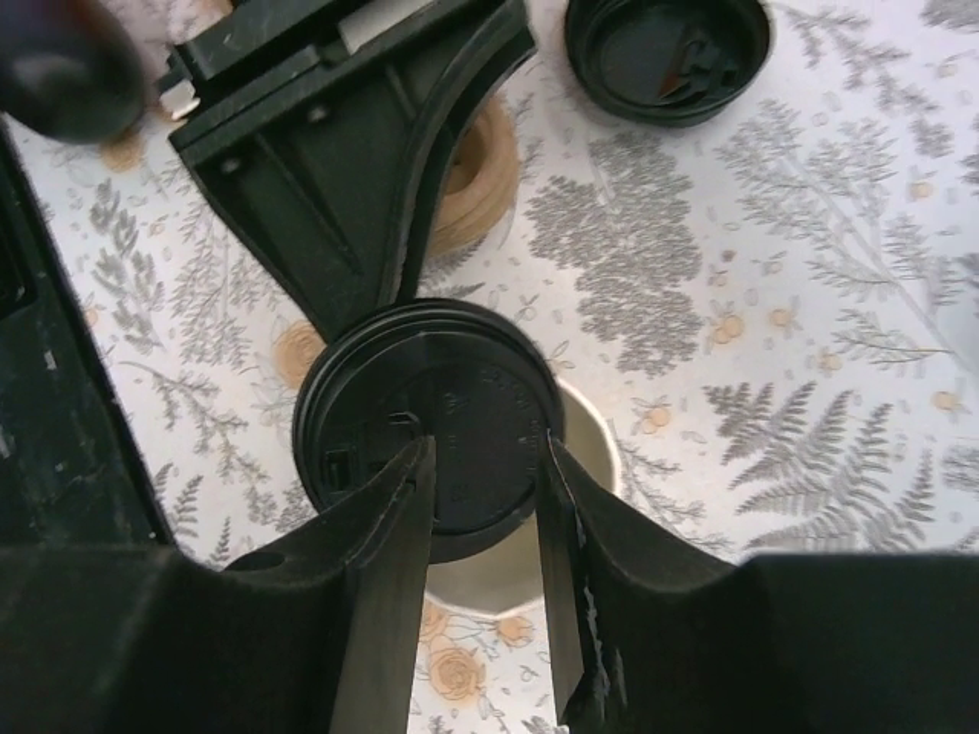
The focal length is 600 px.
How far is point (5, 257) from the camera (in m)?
0.358
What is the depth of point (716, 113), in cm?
29.5
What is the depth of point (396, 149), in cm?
16.8
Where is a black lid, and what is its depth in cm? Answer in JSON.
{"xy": [664, 61], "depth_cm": 30.4}
